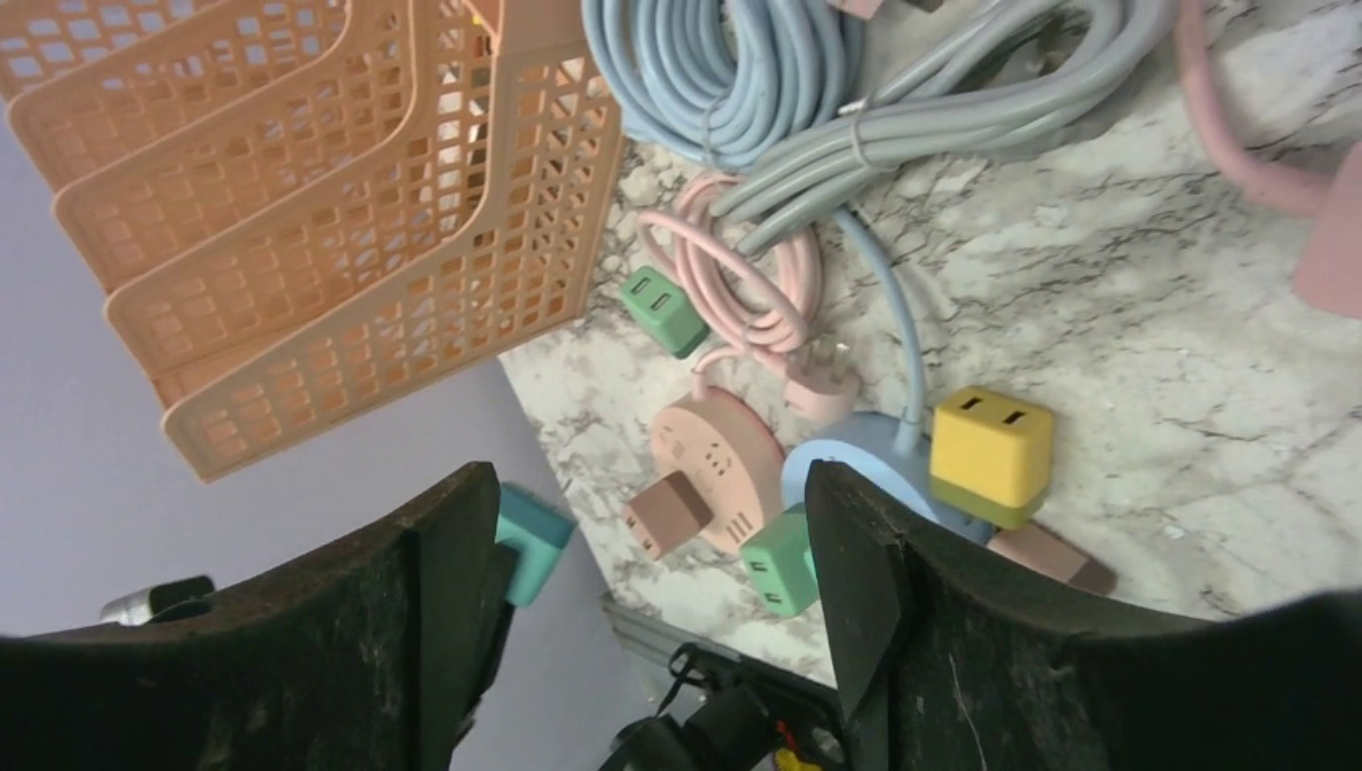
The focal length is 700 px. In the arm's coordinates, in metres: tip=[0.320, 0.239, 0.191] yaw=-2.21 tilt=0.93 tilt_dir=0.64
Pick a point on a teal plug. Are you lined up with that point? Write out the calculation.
Teal plug: pixel (659, 305)
Where the gripper would land if lowered vertically: (1066, 251)
Gap right in the picture ≈ -0.187 m
Gap up in the picture ≈ -0.093 m
Picture right, in the arm's axes = (cos(yaw), sin(yaw)) = (cos(-2.21), sin(-2.21)) = (-0.597, -0.803)
Picture up, in the arm's axes = (-sin(yaw), cos(yaw)) = (0.803, -0.597)
Move = gap right * picture right + gap up * picture up = -0.187 * (-0.597, -0.803) + (-0.093) * (0.803, -0.597) = (0.037, 0.206) m
Goal = tip + move = (0.320, 0.239) + (0.037, 0.206) = (0.357, 0.445) m
Length of the move = sqrt(0.037^2 + 0.206^2) = 0.209 m
Lined up (within 0.02 m)? 0.209 >= 0.02, so no
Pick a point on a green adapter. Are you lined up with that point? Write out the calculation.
Green adapter: pixel (778, 554)
Where the gripper would land if lowered vertically: (1066, 251)
Gap right in the picture ≈ -0.055 m
Gap up in the picture ≈ -0.159 m
Picture right, in the arm's axes = (cos(yaw), sin(yaw)) = (cos(-2.21), sin(-2.21)) = (-0.597, -0.803)
Picture up, in the arm's axes = (-sin(yaw), cos(yaw)) = (0.803, -0.597)
Move = gap right * picture right + gap up * picture up = -0.055 * (-0.597, -0.803) + (-0.159) * (0.803, -0.597) = (-0.095, 0.139) m
Goal = tip + move = (0.320, 0.239) + (-0.095, 0.139) = (0.225, 0.378) m
Length of the move = sqrt((-0.095)^2 + 0.139^2) = 0.168 m
Lined up (within 0.02 m)? 0.168 >= 0.02, so no
